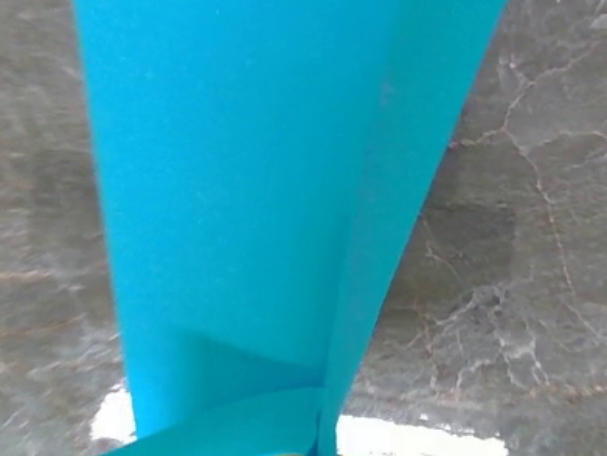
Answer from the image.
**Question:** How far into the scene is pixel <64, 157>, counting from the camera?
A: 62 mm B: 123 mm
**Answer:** B

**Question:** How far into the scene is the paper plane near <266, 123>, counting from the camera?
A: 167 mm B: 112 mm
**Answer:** B

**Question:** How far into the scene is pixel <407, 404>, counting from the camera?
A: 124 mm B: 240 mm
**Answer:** A

